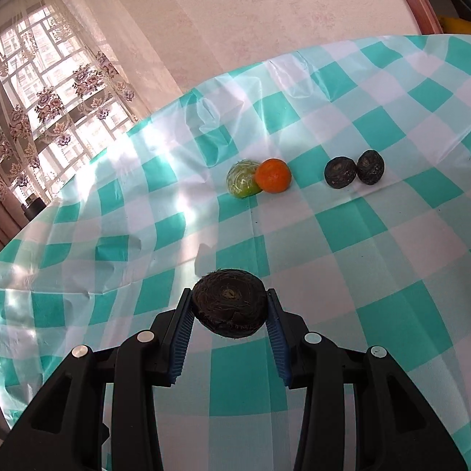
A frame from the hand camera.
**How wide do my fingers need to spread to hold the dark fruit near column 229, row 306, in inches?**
My estimate is 1.5 inches.

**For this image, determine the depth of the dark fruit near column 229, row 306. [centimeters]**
It's 10.4 centimeters away.

